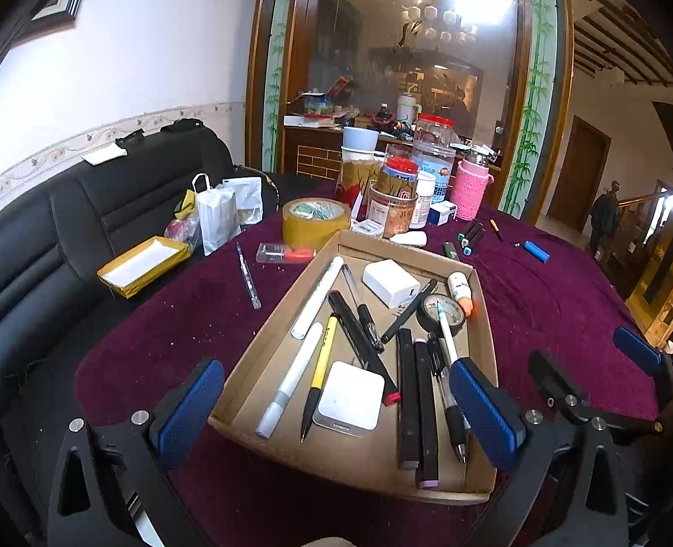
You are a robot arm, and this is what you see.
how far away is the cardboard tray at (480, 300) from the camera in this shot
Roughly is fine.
Approx. 11 inches
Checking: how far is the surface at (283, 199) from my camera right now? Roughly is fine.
Approx. 48 inches
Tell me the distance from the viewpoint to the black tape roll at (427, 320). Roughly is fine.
Approx. 11 inches
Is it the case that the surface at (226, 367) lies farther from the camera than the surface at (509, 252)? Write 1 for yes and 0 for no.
0
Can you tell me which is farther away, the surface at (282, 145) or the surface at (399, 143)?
The surface at (282, 145)
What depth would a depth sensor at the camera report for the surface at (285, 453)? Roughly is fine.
Approx. 7 inches
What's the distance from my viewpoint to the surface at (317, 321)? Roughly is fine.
Approx. 11 inches
